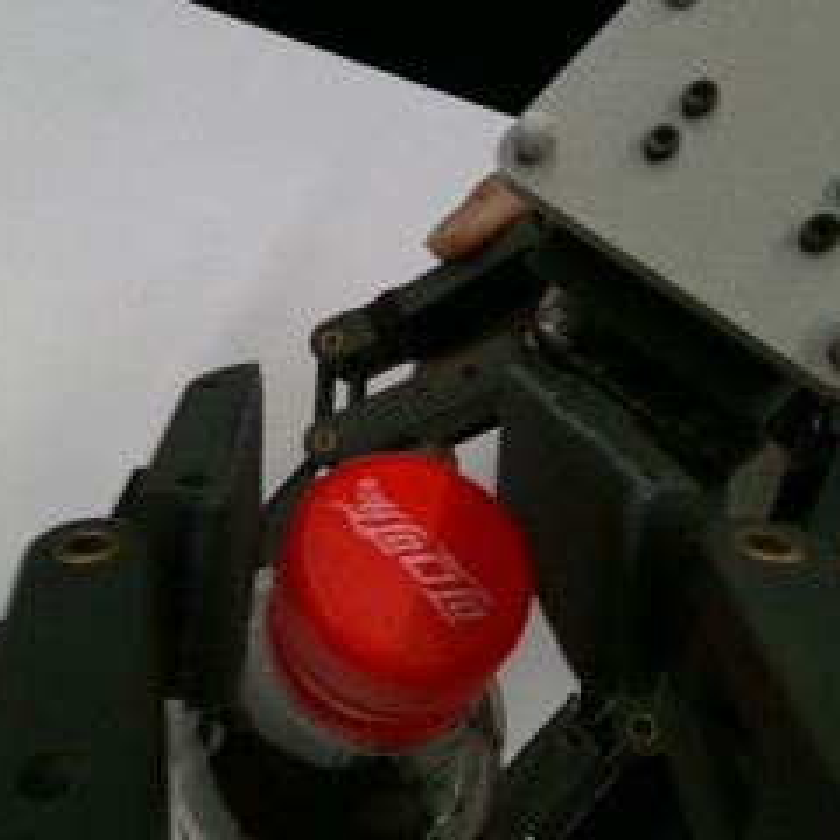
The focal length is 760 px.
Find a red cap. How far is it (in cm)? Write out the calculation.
Pixel: (393, 586)
Endpoints: (307, 706), (473, 485)
Span in pixels = sqrt((473 - 307)^2 + (706 - 485)^2) = 276 px
Real span ≈ 3.2 cm
Distance from the camera = focal length * real span / span in pixels = 760 * 3.2 / 276 = 8.8 cm
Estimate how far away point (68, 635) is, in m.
0.06
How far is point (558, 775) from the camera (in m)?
0.14
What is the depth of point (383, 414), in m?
0.16
